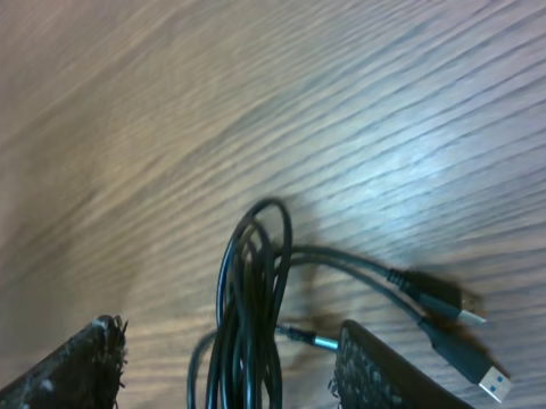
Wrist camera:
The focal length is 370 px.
Prompt: The point at (51,327) or the point at (364,341): which one is farther away from the camera?
Response: The point at (51,327)

Prompt: In this picture, how far from the camera is the point at (163,48)? I need it in centimetres.
Response: Approximately 28.1 centimeters

Prompt: Could you estimate how far the point at (518,223) is from the camera? I need it in centimetres.
Response: Approximately 19.6 centimeters

Prompt: Work out whether the point at (386,359) or the point at (321,263) is the more distant one.
Response: The point at (321,263)

Prompt: Depth to the point at (300,260), please. I need it in centimetres.
Response: Approximately 23.4 centimeters

